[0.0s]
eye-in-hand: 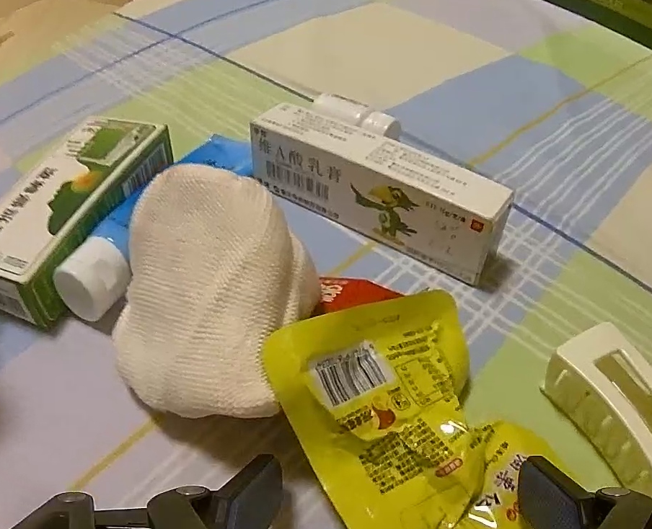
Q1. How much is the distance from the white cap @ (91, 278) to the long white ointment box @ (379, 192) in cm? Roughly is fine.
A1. 12 cm

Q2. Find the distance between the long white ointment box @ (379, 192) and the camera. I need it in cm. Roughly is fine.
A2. 23 cm

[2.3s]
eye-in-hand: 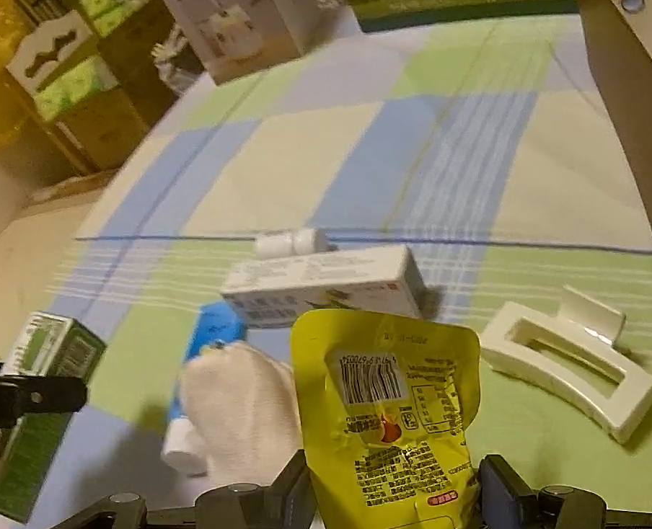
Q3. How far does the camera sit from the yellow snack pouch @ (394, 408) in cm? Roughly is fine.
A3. 13 cm

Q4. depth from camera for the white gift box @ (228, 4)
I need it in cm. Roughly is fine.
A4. 59 cm

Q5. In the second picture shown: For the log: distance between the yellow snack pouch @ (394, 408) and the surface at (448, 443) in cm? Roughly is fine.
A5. 2 cm

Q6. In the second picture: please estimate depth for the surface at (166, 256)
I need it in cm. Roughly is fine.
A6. 47 cm

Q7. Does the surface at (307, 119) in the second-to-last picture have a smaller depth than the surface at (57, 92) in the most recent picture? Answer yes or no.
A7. yes

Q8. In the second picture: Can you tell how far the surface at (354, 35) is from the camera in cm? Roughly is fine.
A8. 63 cm

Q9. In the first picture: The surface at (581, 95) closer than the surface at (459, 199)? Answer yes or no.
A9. no

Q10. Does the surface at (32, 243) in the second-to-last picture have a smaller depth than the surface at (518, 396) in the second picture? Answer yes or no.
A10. yes

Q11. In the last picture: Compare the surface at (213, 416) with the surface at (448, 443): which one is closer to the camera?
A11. the surface at (448, 443)

